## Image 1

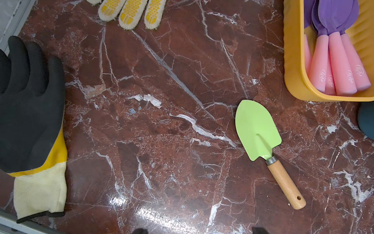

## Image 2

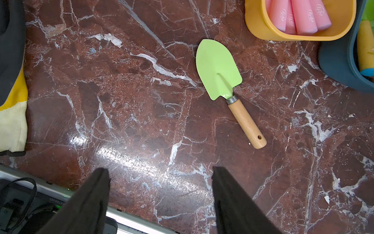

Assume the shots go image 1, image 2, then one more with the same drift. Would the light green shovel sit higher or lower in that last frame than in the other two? Higher.
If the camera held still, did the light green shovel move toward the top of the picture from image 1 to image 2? Yes.
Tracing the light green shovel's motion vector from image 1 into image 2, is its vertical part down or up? Up.
